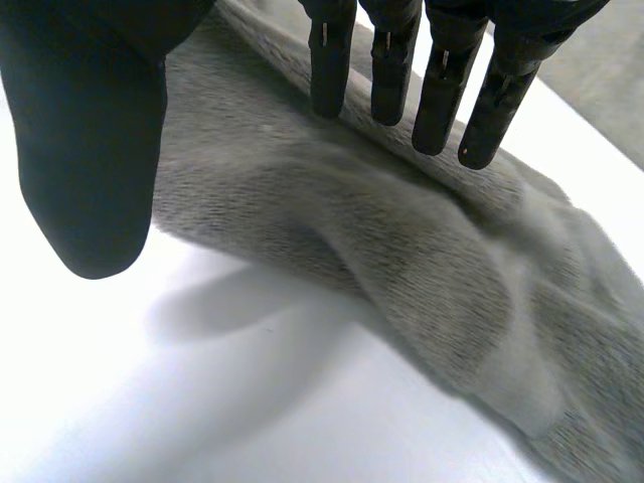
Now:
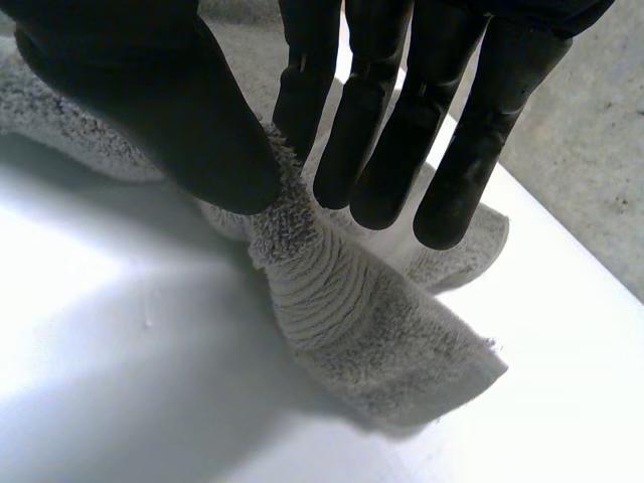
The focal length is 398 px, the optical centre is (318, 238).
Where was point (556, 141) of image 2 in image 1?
out of view
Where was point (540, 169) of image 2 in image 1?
[643, 130]
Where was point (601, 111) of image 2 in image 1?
out of view
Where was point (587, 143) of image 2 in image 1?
out of view
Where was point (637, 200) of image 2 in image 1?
out of view
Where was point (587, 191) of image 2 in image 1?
out of view
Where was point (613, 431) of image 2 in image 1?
out of view
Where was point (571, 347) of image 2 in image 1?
out of view
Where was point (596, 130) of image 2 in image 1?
out of view
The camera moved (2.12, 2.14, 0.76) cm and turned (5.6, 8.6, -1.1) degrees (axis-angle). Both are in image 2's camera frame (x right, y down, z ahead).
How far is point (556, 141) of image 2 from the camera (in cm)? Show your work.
In image 1: out of view, so can't triangulate
Depth: about 58.6 cm
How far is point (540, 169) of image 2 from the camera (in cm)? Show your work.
In image 1: (643, 130)
Lens distortion: small
Without the rotation = (643, 130) rotated by (-5.6, -8.6, 1.1) degrees = (550, 184)
Shift in y = 184 - 169 = 15 px
Pixels from centre = 184 - 238 = -54 px
Depth = (focal length * move down - pixels from centre * move ahead) / shift = (398 * 2.14 - (-54) * 0.76) / 15 = (851.72 - (-41.04)) / 15 = 892.76 / 15 = 59.5 cm
